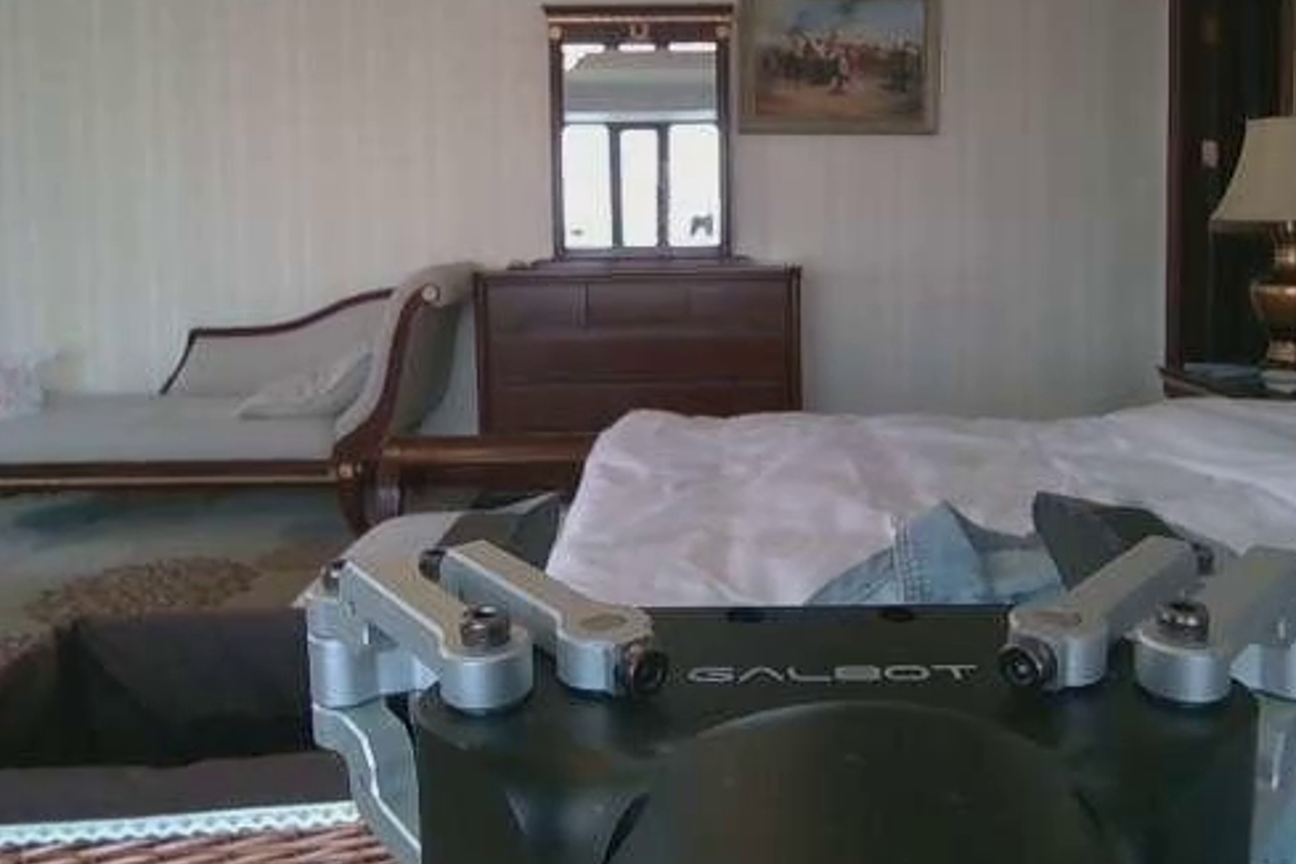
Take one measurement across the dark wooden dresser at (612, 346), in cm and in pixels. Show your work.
Physical size ≈ 114.4 cm
Endpoints: (478, 349), (799, 344)
Size in the image = √((799 − 478)² + (349 − 344)²) = 321 px
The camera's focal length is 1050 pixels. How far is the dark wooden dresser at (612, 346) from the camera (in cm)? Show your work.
Distance from the camera = focal length × physical size ÷ size in the image = 1050 × 114.4 ÷ 321 = 374.2 cm
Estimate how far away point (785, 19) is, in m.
4.173
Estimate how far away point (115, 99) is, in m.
4.034
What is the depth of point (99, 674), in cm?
101.5
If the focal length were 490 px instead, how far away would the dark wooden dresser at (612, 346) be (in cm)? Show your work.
Distance from the camera = focal length × physical size ÷ size in the image = 490 × 114.4 ÷ 321 = 174.6 cm
